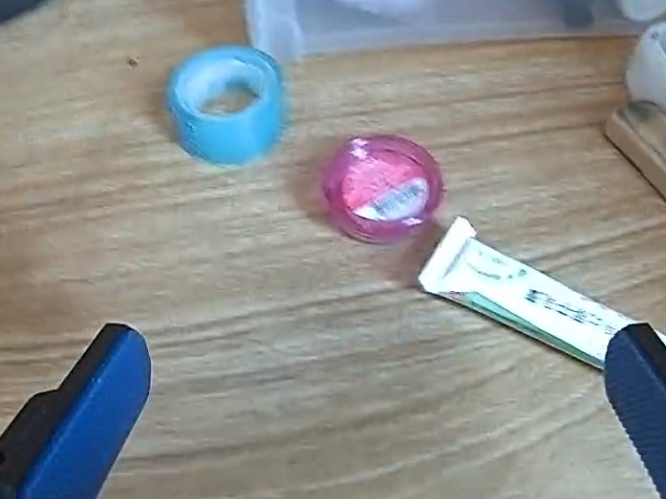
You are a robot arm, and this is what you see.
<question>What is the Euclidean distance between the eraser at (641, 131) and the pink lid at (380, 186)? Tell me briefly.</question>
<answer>~97mm</answer>
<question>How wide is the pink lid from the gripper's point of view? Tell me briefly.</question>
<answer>Around 35mm across.</answer>
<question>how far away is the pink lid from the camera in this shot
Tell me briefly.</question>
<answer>Approximately 171mm.</answer>
